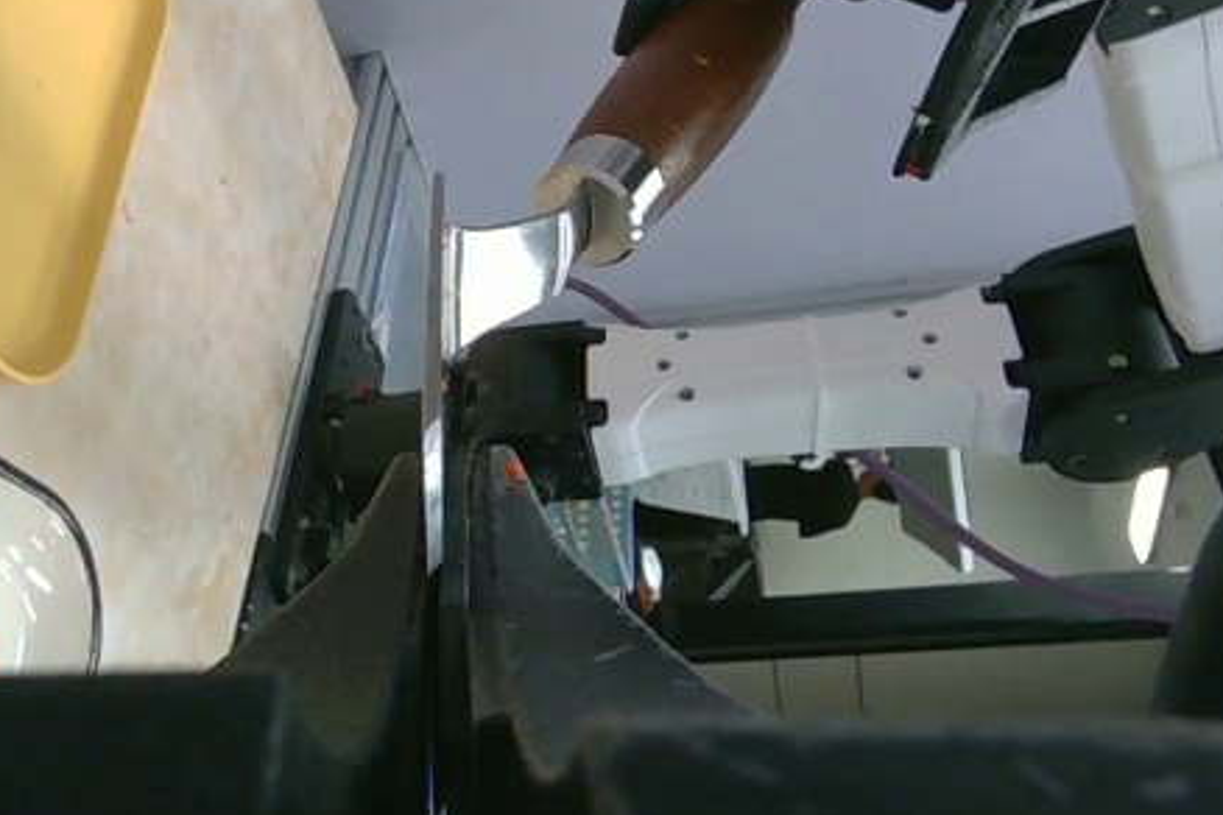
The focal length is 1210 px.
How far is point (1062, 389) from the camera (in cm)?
51.7
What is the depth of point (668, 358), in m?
0.58
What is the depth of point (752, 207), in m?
0.92
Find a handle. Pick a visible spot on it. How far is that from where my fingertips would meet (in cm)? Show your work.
Where the fingertips would meet: pixel (458, 475), depth ≈ 14.9 cm
Handle: pixel (679, 93), depth ≈ 21.3 cm
Forward = object depth - fingertip depth = 21.3 - 14.9 = 6.4 cm
Right of the fingertips ≈ 3.9 cm
Down from the fingertips ≈ -5.9 cm
Straight-line distance = √(forward² + right² + down²) = √(6.4² + 3.9² + (-5.9)²) = 9.5 cm
